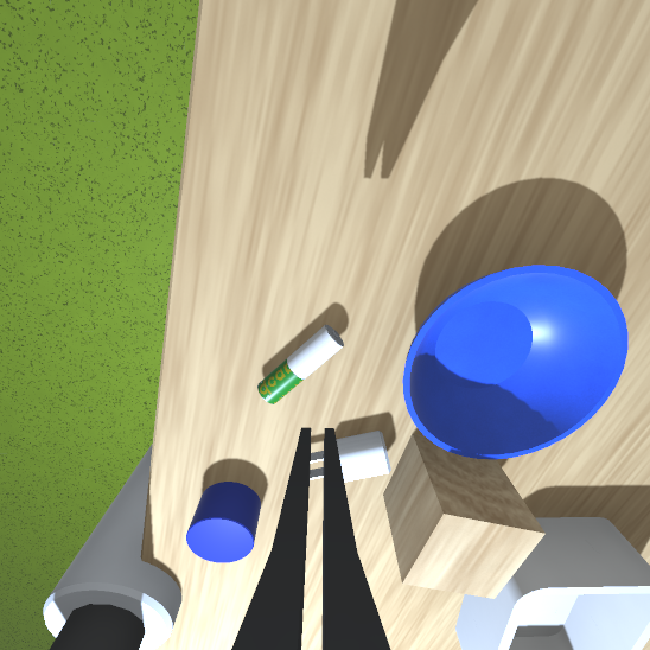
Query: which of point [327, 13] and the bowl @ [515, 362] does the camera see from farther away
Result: the bowl @ [515, 362]
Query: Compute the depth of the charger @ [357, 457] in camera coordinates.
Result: roughly 17.8 centimeters
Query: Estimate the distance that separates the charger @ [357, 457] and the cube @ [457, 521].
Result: roughly 5.5 centimeters
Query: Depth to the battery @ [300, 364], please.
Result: roughly 15.8 centimeters
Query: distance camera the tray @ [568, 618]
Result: roughly 26.2 centimeters
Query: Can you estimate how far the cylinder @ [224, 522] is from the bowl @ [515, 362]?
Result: roughly 18.5 centimeters
